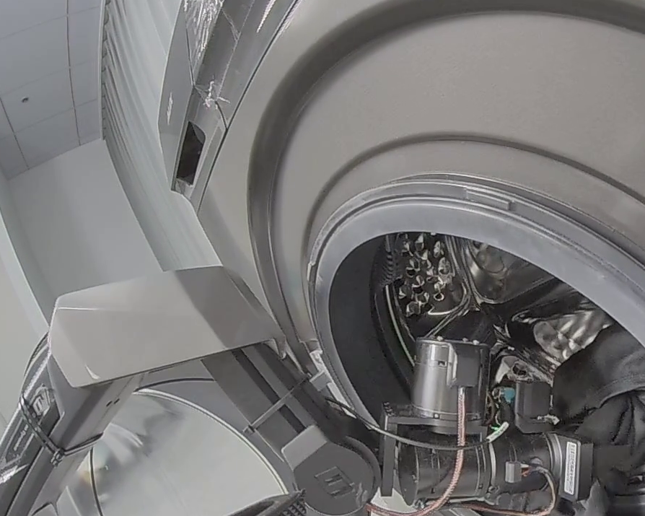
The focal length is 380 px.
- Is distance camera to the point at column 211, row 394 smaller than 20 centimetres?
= No.
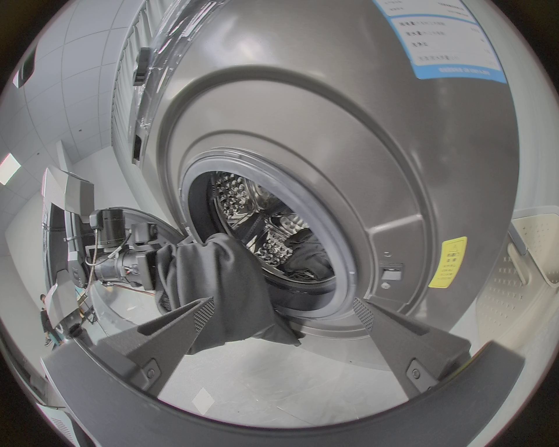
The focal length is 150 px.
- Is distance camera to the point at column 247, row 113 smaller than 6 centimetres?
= No.
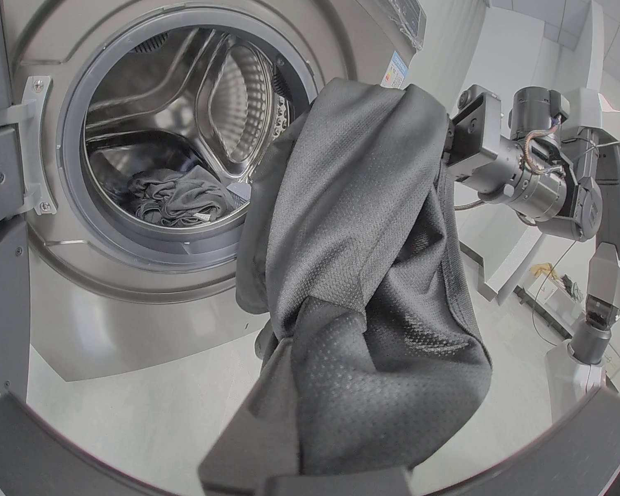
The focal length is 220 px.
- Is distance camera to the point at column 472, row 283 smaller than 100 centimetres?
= No.
